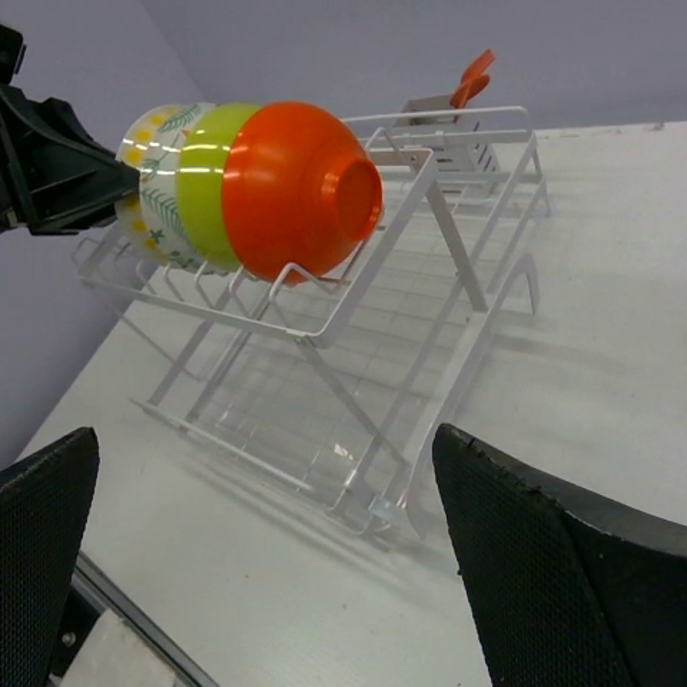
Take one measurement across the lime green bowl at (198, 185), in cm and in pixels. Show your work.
Physical size ≈ 9.5 cm
Opposite edges: (203, 256), (222, 104)
Apparent size = √((222 − 203)² + (256 − 104)²) = 153 px
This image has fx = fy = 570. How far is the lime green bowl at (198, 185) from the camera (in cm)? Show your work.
Distance from the camera = focal length × physical size / apparent size = 570 × 9.5 / 153 = 35.4 cm
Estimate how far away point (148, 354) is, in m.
0.83
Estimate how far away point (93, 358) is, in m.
0.90
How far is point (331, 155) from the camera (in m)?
0.31
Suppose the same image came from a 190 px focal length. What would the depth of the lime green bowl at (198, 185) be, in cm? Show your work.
Distance from the camera = focal length × physical size / apparent size = 190 × 9.5 / 153 = 11.8 cm
